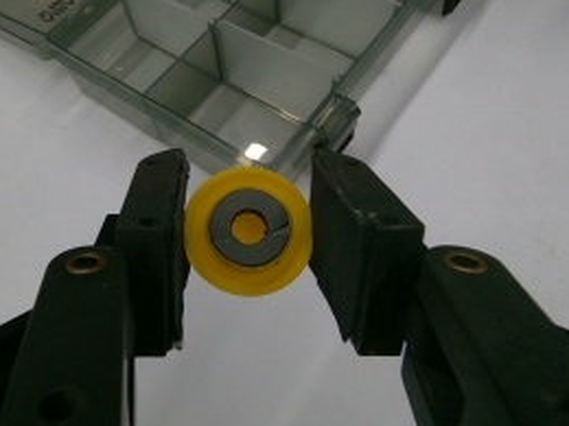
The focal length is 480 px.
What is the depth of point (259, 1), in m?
0.230
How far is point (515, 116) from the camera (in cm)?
21.7
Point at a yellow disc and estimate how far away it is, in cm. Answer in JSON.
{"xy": [241, 280], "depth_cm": 9.4}
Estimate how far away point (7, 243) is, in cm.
22.2
